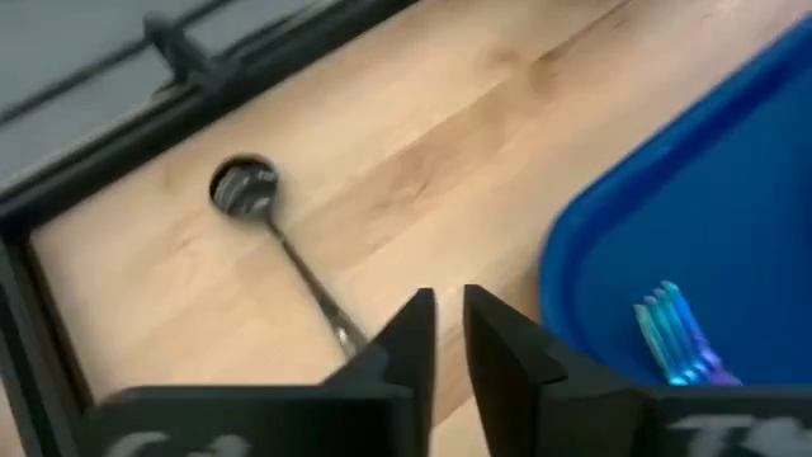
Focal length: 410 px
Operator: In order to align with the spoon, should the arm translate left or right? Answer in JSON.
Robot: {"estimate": "left"}
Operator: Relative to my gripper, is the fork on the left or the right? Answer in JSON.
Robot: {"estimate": "right"}
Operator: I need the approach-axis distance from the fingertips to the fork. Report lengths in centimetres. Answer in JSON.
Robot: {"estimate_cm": 5.8}
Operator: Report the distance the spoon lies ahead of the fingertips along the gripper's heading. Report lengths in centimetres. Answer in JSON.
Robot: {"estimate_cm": 14.1}
